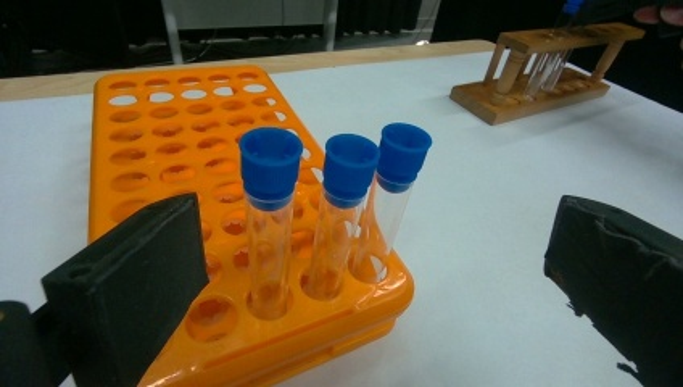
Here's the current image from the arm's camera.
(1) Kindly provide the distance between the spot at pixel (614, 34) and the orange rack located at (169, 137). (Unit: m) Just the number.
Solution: 0.489
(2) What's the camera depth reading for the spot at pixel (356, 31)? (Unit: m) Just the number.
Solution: 2.436
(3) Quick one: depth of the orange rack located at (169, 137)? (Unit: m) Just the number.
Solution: 0.212
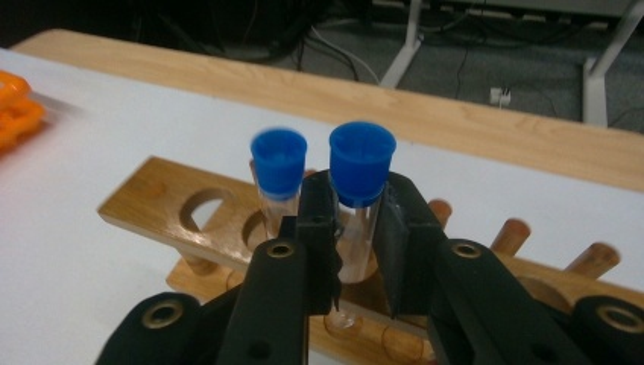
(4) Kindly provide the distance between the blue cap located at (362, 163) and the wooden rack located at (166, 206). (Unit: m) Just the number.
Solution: 0.099
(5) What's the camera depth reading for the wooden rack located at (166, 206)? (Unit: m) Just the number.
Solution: 0.135
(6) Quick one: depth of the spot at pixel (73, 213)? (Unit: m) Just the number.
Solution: 0.247
